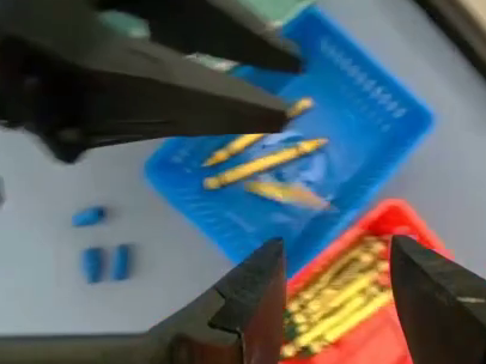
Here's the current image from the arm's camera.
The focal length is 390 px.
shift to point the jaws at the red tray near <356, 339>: right: 29 millimeters / down: 134 millimeters
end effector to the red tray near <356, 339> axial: 123 millimeters
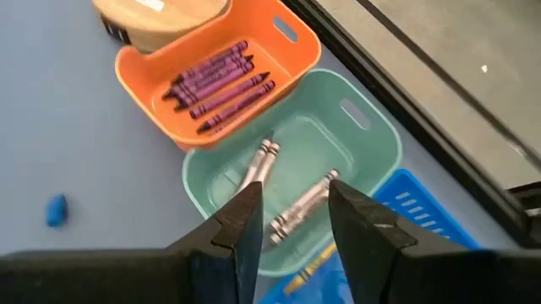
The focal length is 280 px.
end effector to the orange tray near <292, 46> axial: 188 millimeters
